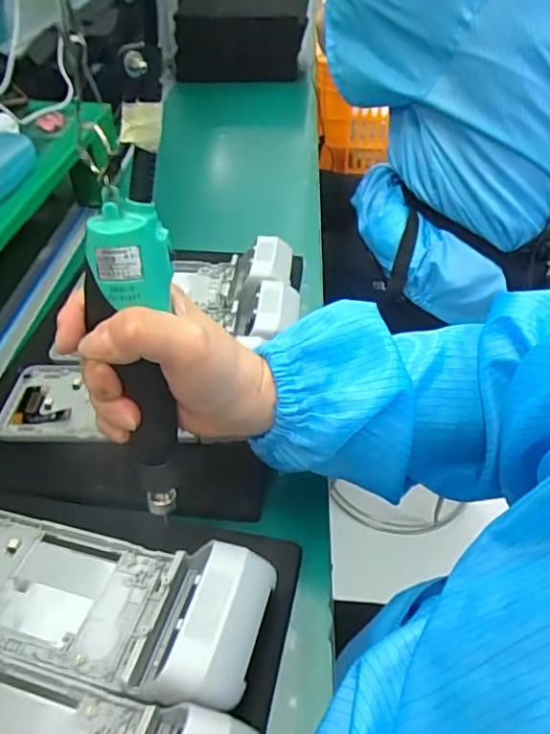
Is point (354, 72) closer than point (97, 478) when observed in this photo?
No

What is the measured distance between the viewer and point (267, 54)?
1.164 meters

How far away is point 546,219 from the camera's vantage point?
76.8cm

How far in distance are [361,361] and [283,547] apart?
0.135 meters

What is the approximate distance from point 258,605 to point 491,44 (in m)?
0.646

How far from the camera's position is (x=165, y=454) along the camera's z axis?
34.6 cm

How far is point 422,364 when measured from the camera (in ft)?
1.162

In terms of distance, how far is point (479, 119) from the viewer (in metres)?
0.694

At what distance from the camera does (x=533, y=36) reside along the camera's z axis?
63.5cm

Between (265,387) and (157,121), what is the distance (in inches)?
6.00

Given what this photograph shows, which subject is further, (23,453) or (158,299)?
(23,453)

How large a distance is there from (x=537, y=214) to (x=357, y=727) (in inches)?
27.69

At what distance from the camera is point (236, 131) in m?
1.121

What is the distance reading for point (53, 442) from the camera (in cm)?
44.2

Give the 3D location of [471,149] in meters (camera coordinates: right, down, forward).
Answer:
(0.252, -0.278, 0.721)

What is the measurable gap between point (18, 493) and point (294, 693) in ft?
0.775

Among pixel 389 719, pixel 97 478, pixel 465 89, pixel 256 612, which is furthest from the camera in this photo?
pixel 465 89

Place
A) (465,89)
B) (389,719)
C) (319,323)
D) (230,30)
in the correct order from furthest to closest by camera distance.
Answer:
(230,30) > (465,89) > (319,323) > (389,719)

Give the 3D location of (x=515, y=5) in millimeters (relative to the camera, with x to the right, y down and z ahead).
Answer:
(272, -408, 634)

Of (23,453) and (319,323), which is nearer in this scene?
(319,323)

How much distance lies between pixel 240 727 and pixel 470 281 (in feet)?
2.164

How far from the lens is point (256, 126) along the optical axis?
111.6cm

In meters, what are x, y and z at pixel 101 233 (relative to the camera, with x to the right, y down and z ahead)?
(-0.085, -0.065, 0.276)
